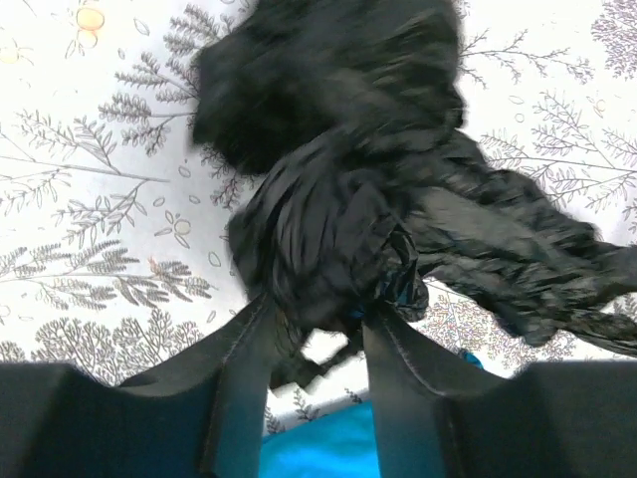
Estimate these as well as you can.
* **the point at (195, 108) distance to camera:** 22.8 centimeters
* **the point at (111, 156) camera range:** 22.2 centimeters
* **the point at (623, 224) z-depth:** 28.5 centimeters
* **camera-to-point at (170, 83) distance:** 22.5 centimeters
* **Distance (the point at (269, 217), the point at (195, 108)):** 11.6 centimeters
